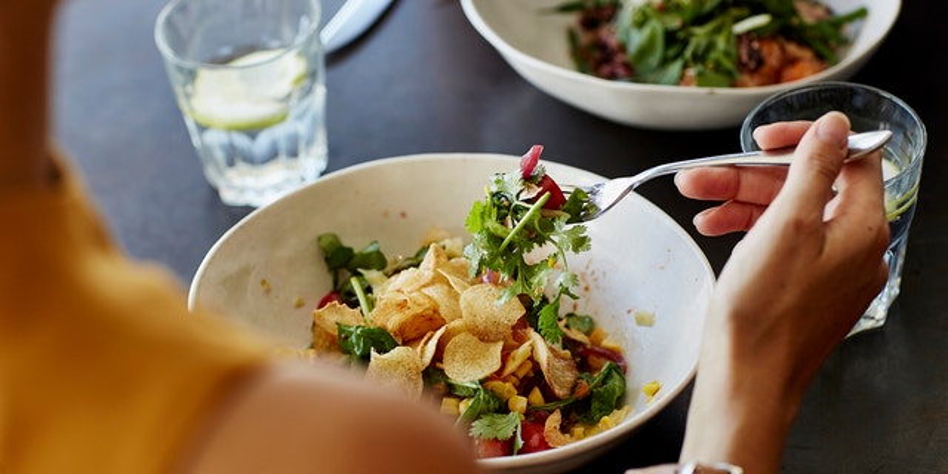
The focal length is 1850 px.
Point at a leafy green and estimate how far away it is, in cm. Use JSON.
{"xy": [523, 237], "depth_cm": 83.0}
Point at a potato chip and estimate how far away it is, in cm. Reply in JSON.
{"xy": [406, 314], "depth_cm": 84.4}
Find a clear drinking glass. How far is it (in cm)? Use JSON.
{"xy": [895, 159], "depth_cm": 88.6}
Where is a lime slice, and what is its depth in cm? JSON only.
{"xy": [246, 91], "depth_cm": 99.7}
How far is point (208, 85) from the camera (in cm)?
99.2
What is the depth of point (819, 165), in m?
0.740
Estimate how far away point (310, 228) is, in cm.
93.1
